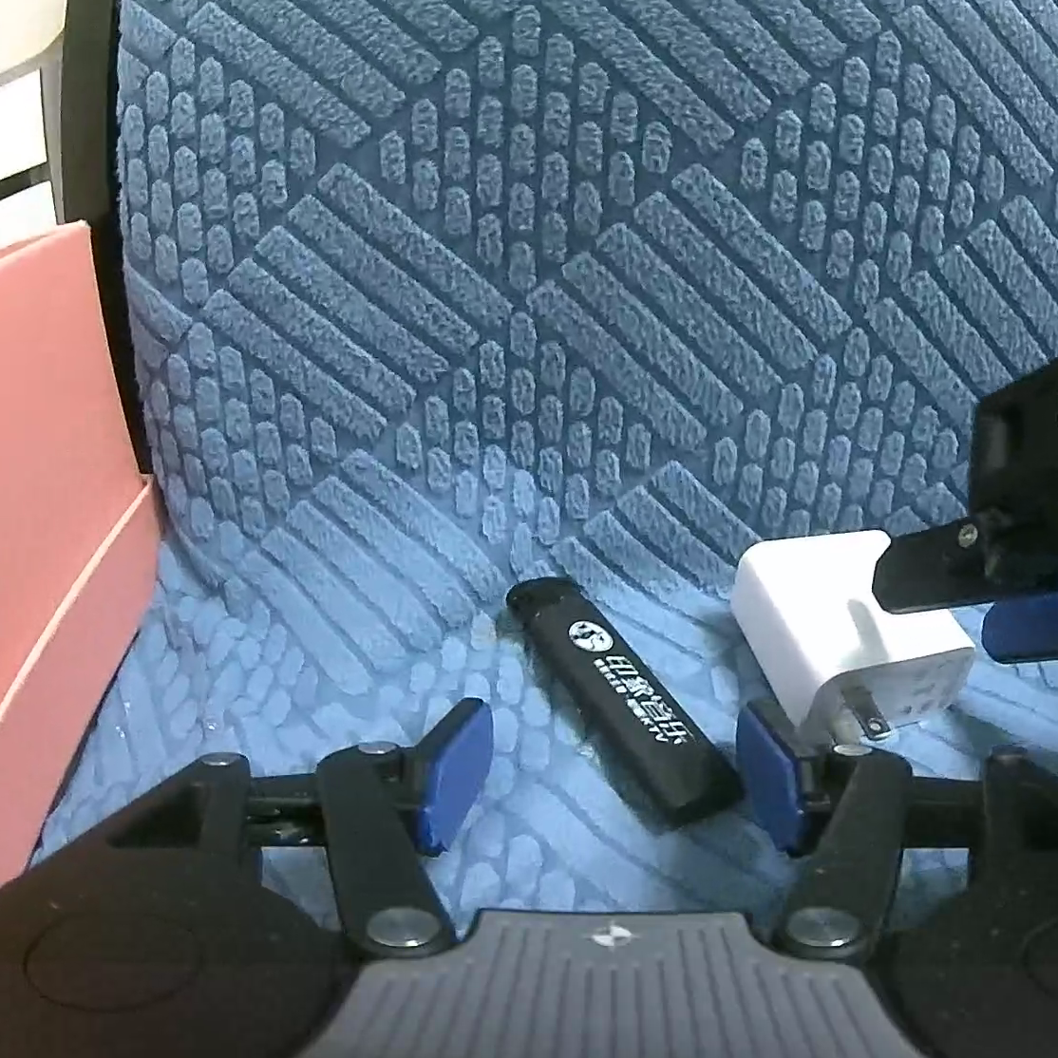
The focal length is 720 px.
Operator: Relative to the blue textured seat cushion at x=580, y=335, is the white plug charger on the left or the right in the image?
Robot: Right
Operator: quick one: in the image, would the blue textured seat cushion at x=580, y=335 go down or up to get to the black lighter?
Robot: Down
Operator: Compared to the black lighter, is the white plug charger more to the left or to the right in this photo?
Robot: Right
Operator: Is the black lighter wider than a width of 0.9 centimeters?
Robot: Yes
